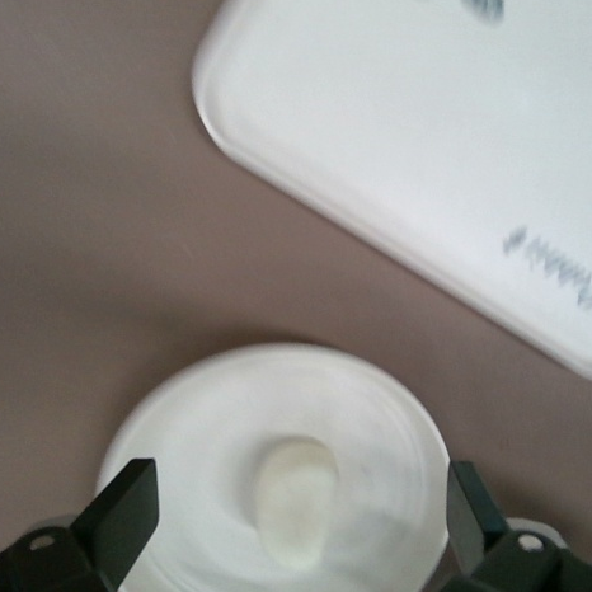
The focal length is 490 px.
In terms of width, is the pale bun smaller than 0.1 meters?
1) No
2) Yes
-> 2
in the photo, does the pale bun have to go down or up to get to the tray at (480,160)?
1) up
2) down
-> 1
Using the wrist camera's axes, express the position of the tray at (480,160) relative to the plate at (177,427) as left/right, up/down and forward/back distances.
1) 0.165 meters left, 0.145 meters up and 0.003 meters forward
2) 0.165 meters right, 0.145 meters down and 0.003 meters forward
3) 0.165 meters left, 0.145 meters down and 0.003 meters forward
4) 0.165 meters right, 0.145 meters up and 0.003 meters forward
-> 4
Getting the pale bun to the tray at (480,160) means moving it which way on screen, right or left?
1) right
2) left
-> 1
